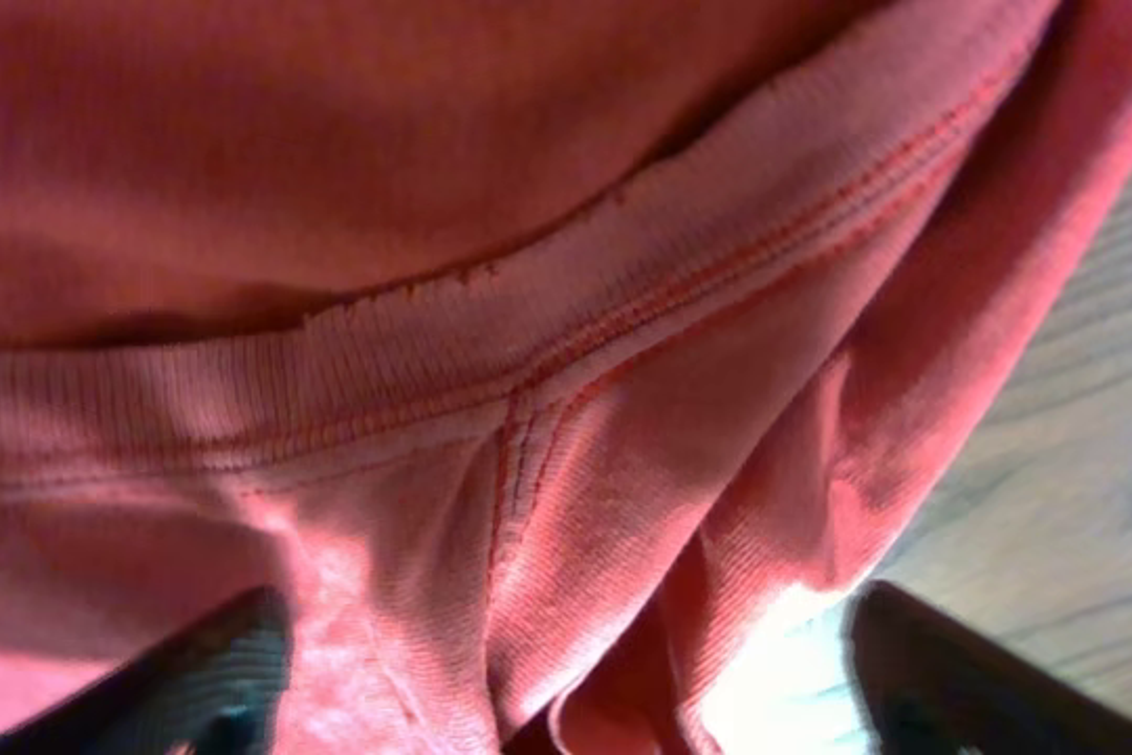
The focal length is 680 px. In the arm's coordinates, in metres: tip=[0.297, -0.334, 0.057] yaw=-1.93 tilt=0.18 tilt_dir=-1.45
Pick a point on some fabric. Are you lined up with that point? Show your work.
Fabric: at (577, 458)
Going straight down, the gripper lands at: (563, 619)
Error right in the picture ≈ 0.002 m
Error up in the picture ≈ 0.024 m
Picture right, in the arm's axes = (cos(yaw), sin(yaw)) = (cos(-1.93), sin(-1.93)) = (-0.352, -0.936)
Picture up, in the arm's axes = (-sin(yaw), cos(yaw)) = (0.936, -0.352)
Move = error right × picture right + error up × picture up = 0.002 × (-0.352, -0.936) + 0.024 × (0.936, -0.352) = (0.022, -0.010) m
Goal = tip + move = (0.297, -0.334) + (0.022, -0.010) = (0.319, -0.344) m
Length of the move = √(0.022² + (-0.010)²) = 0.024 m
Lined up (within 0.02 m)? 0.024 ≥ 0.02, so no
